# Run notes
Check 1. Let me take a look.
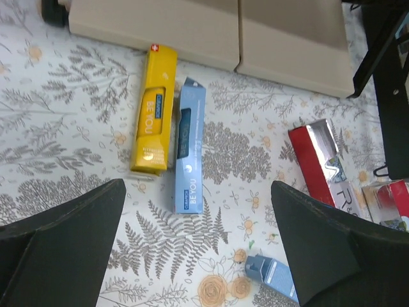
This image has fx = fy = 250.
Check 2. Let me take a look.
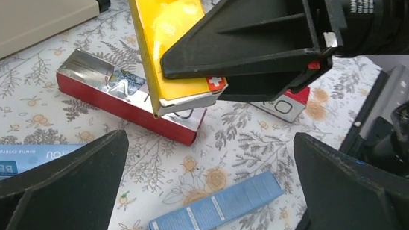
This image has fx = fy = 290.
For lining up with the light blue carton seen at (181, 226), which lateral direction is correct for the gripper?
left

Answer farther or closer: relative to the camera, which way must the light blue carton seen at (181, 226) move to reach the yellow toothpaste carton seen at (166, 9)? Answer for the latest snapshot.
closer

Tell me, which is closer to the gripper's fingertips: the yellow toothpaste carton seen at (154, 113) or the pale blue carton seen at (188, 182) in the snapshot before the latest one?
pale blue carton

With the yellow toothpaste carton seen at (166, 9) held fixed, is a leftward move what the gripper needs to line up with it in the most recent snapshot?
Yes

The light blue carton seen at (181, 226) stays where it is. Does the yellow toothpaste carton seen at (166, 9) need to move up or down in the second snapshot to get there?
down

